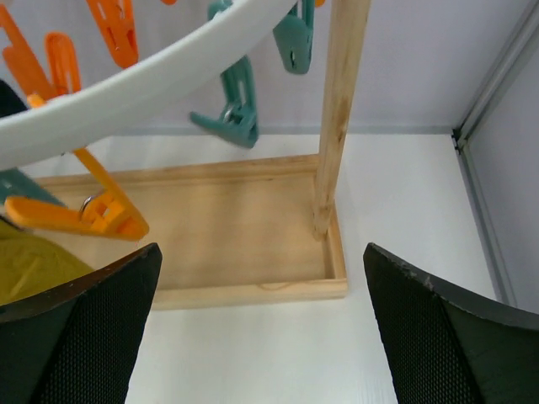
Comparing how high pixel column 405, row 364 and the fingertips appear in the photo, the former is lower.
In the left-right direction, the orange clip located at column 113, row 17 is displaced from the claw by 9 cm left.
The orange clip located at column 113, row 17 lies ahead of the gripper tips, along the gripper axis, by 12 cm.
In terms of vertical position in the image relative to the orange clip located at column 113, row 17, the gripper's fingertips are further down.
